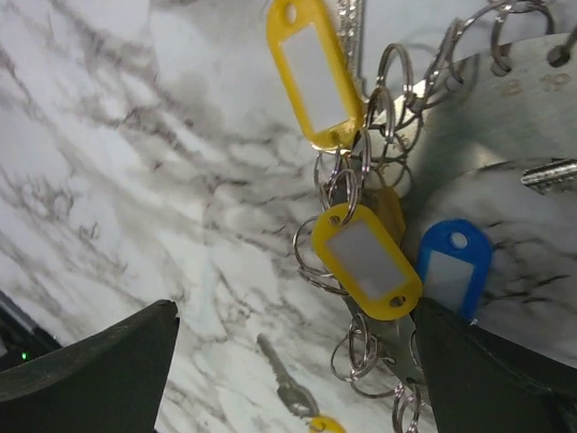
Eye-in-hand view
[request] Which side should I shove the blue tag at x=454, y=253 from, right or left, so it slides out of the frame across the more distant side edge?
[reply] right
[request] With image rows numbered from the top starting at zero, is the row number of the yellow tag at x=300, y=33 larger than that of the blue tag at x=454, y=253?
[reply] no
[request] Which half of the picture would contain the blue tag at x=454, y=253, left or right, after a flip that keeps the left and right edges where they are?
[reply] right
